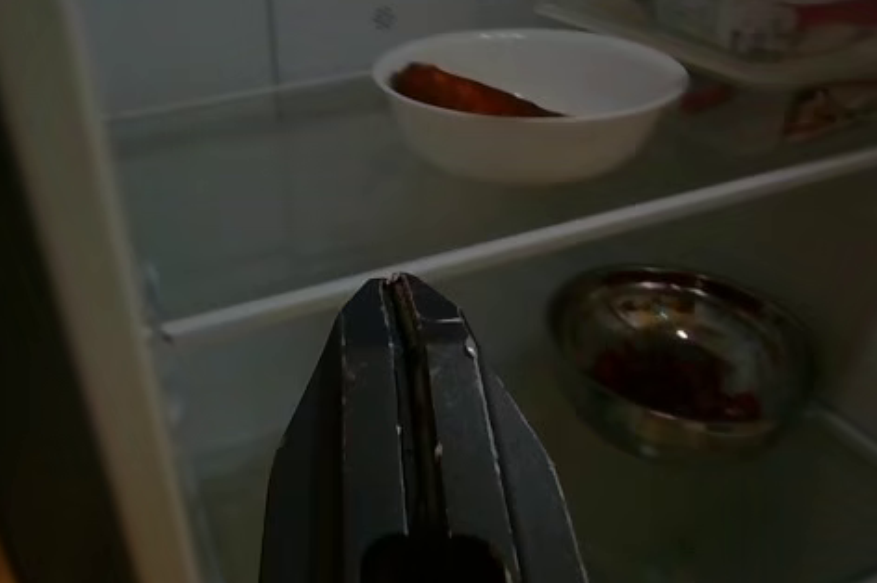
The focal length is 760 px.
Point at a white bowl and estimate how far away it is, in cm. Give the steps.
Position in the image: (456, 142)
Edges: (392, 106), (667, 106)
Size in the image = 667 - 392 = 275 px
True size ≈ 11.5 cm
Depth = focal length · true size / size in the image = 760 · 11.5 / 275 = 31.8 cm
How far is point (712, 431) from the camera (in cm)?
39.7
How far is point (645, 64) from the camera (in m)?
0.375
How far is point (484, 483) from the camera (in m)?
0.069
